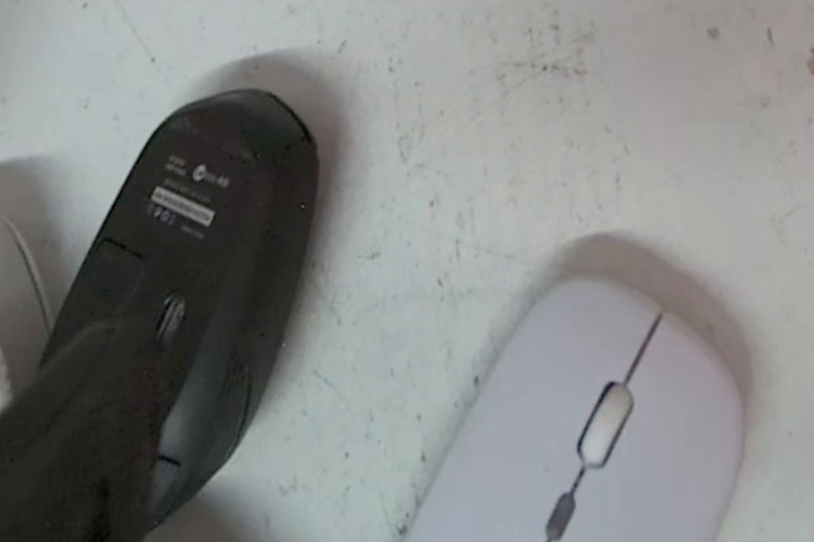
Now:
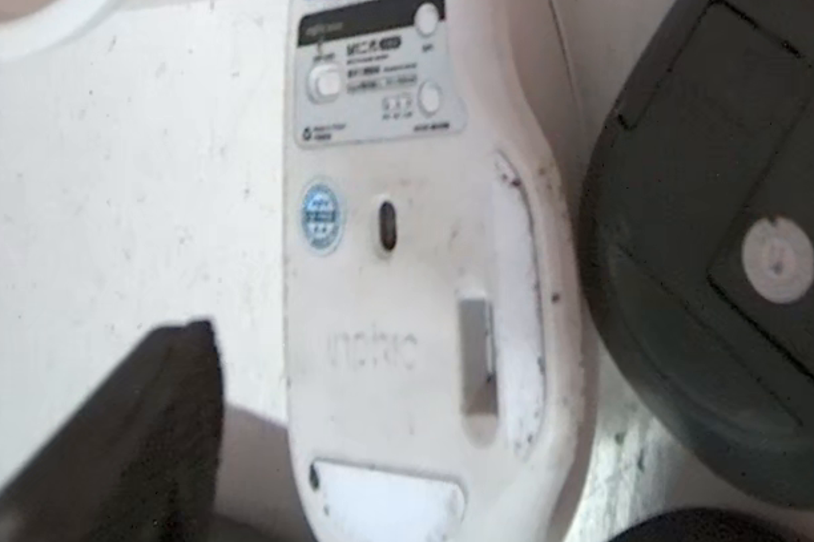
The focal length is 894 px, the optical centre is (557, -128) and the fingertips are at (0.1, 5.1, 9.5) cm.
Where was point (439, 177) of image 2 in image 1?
out of view
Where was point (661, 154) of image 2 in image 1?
[68, 340]
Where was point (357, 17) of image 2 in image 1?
out of view
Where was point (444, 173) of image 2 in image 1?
out of view
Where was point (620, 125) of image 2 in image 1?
[53, 333]
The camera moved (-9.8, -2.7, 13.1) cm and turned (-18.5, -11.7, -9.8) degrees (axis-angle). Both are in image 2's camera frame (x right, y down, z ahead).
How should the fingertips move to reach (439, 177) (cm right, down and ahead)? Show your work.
Match in image 1: out of view, so can't triangulate
Depth by eye ≈ 14.3 cm
Right of the camera ≈ -1.9 cm
Down from the camera ≈ 4.5 cm
From the fingertips = (right, down, depth) - fingertips = (-1.9, 4.5, 14.3) - (0.1, 5.1, 9.5) = (-2.0, -0.6, 4.8) cm
Is that point where the fingertips would close? no
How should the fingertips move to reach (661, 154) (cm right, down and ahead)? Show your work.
Match in image 1: (68, 340)
Lens distortion: small
Without the rotation = (68, 340) rotated by (18.5, 11.7, 9.8) degrees = (278, -65)
Shift in x = 278 - 661 = -383 px
Pixels from centre = 278 - 557 = -279 px
Depth = (focal length × move right - pixels from centre × move ahead) / shift = (894 × (-9.8) - (-279) × 13.1) / (-383) = (-8761.2 - (-3654.9)) / (-383) = -5106.3 / (-383) = 13.3 cm
Right of the camera ≈ 1.6 cm
Down from the camera ≈ 3.9 cm
From the fingertips = (right, down, depth) - fingertips = (1.6, 3.9, 13.3) - (0.1, 5.1, 9.5) = (1.5, -1.2, 3.8) cm
Is that point where the fingertips would close? no
